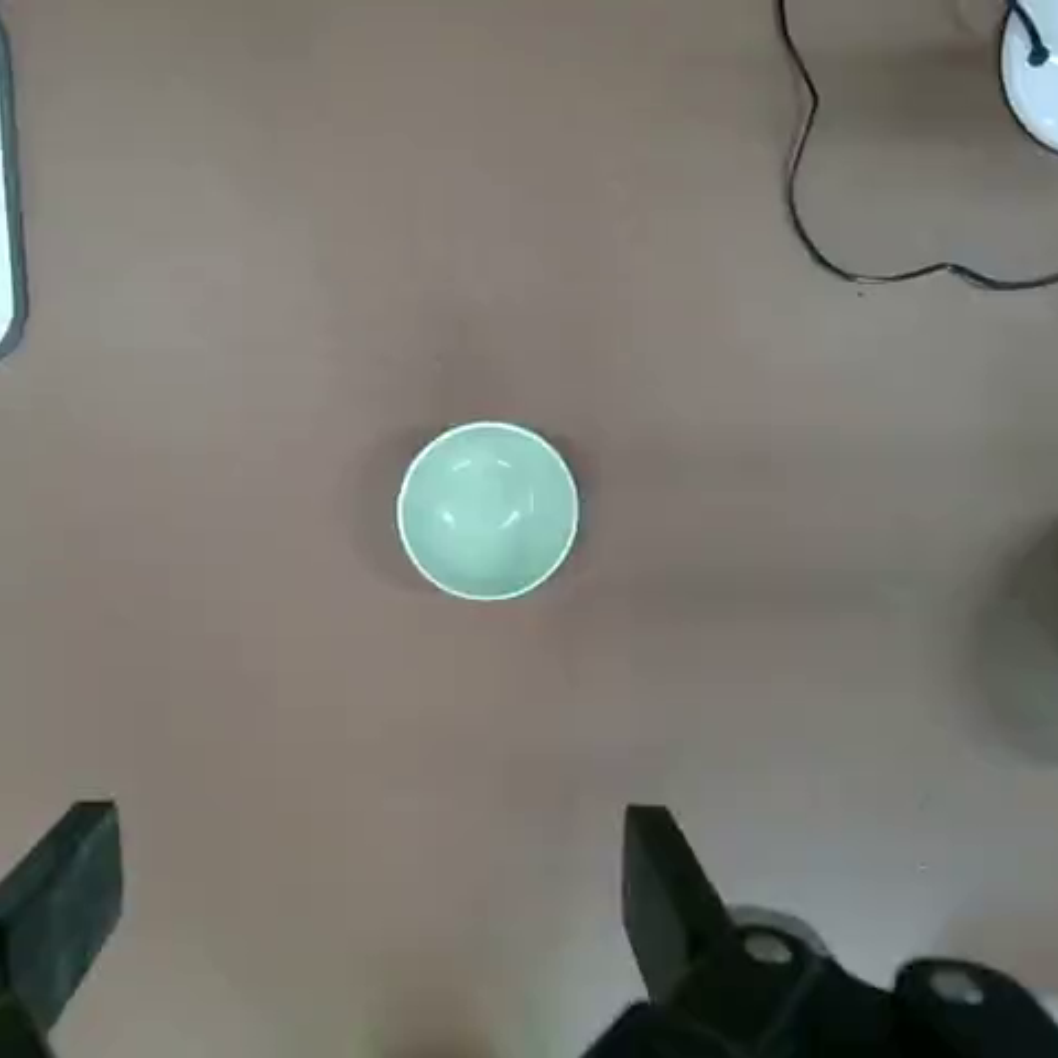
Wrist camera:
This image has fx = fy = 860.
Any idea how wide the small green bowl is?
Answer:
Roughly 124 millimetres.
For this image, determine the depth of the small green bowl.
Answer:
The small green bowl sits about 611 millimetres away.
